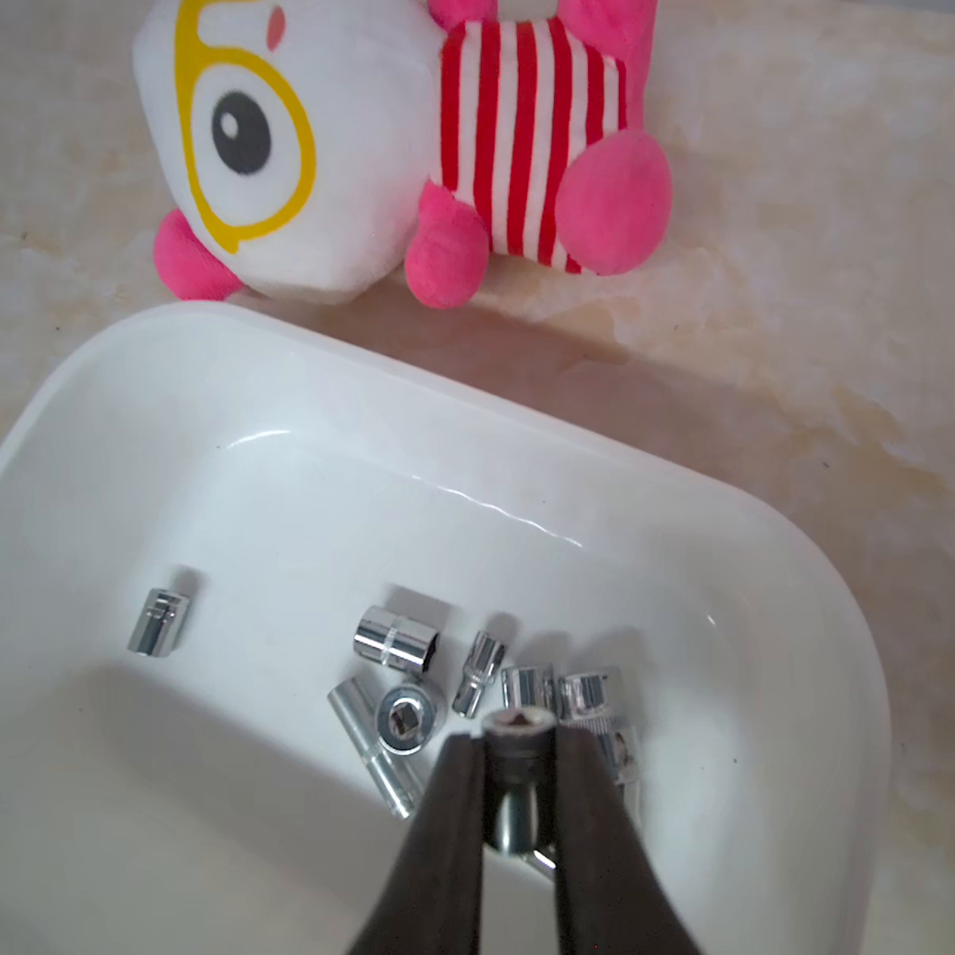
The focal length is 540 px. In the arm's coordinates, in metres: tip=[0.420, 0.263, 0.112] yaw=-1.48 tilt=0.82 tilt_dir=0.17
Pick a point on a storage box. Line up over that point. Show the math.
Storage box: at (117, 355)
Where the gripper would land: (514, 775)
Gap right in the picture ≈ -0.130 m
Gap up in the picture ≈ 0.105 m
Picture right, in the arm's axes = (cos(yaw), sin(yaw)) = (cos(-1.48), sin(-1.48)) = (0.091, -0.996)
Picture up, in the arm's axes = (-sin(yaw), cos(yaw)) = (0.996, 0.091)
Move = gap right × picture right + gap up × picture up = -0.130 × (0.091, -0.996) + 0.105 × (0.996, 0.091) = (0.093, 0.139) m
Target = tip + move = (0.420, 0.263) + (0.093, 0.139) = (0.513, 0.402) m
Distance to move = √(0.093² + 0.139²) = 0.167 m
Lined up before the move (within 0.02 m)? 0.167 ≥ 0.02, so no
